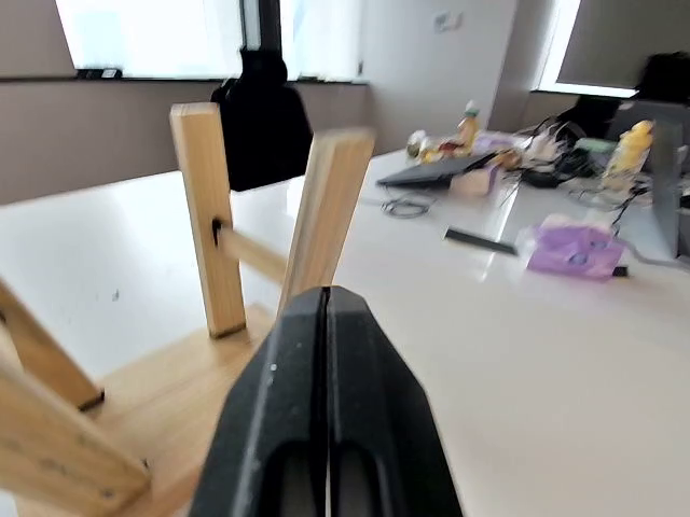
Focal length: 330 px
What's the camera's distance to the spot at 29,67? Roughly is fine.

In this image, the depth of the spot at 29,67 is roughly 1038 mm.

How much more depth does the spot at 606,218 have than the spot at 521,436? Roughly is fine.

Taking the spot at 521,436 as the reference, the spot at 606,218 is farther away by 469 mm.

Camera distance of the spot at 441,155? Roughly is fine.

The spot at 441,155 is at a depth of 1098 mm.

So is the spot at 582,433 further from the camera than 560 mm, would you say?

no

